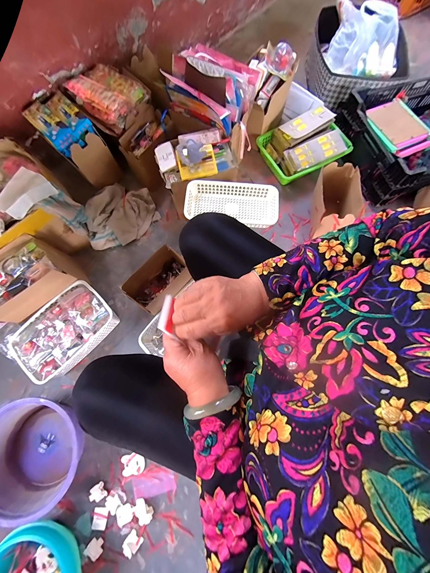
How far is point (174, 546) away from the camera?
64.7 cm

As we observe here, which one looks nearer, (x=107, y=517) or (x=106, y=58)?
(x=107, y=517)

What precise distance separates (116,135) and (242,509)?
1.045 metres

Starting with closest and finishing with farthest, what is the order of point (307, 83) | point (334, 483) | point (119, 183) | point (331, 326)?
point (334, 483) < point (331, 326) < point (119, 183) < point (307, 83)

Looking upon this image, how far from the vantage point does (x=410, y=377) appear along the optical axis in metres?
0.149

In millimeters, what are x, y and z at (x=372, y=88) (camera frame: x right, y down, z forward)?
(608, -762, 891)

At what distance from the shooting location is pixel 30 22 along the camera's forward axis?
0.717 meters

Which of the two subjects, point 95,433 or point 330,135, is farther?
point 330,135

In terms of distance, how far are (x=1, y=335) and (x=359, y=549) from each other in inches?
41.87

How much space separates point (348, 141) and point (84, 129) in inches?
38.98

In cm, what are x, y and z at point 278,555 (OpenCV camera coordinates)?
(4.9, 20.7, 17.8)

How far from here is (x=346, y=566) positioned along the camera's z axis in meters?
0.137

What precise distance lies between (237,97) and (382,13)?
29.39 inches

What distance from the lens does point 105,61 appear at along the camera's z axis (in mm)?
905

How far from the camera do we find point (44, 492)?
25.88 inches

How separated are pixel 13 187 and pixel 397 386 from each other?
928 millimetres

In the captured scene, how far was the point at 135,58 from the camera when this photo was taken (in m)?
0.885

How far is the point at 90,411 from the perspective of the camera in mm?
362

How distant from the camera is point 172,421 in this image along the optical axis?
0.366 meters

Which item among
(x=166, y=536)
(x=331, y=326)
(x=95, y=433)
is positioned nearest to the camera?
(x=331, y=326)

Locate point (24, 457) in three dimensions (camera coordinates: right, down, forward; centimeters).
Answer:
(-57.6, 51.7, 69.9)

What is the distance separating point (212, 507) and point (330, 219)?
2.461ft

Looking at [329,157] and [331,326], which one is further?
[329,157]
